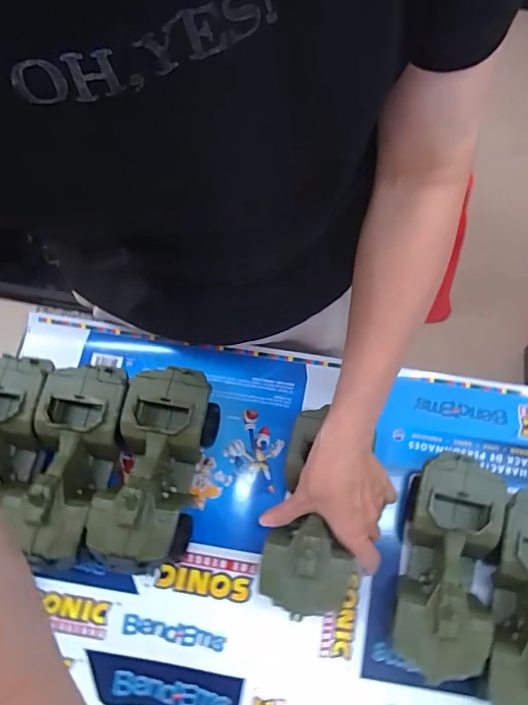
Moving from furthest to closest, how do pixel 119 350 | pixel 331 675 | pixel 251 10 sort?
pixel 119 350 > pixel 331 675 > pixel 251 10

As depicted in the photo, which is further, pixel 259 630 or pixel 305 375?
pixel 305 375

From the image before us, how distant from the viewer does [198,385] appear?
478 millimetres

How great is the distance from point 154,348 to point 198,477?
0.159m

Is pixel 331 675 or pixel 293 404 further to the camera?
pixel 293 404

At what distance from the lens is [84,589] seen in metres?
0.473

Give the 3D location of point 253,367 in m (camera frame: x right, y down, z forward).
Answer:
(-0.008, 0.020, 0.549)

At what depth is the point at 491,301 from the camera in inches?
48.90

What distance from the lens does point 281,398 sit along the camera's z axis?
53.2 cm

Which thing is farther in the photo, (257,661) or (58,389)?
(58,389)

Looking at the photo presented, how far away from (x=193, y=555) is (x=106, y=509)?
0.099m

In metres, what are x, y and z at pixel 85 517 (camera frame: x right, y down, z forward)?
(-0.154, 0.149, 0.445)

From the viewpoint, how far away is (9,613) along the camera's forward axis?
293mm

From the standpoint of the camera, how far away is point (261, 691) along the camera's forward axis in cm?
42.6

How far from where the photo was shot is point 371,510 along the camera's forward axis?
39.3 centimetres

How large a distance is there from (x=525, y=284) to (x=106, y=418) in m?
1.167

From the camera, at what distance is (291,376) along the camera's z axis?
53.8 centimetres

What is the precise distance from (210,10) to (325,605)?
400 millimetres

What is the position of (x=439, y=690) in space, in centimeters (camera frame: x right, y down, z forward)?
(16.0, 30.9, 40.3)

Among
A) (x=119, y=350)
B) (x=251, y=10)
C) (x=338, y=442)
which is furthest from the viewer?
(x=119, y=350)

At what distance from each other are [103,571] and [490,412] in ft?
1.404

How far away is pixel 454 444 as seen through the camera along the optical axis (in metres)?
0.485

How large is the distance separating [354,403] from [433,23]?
0.237m
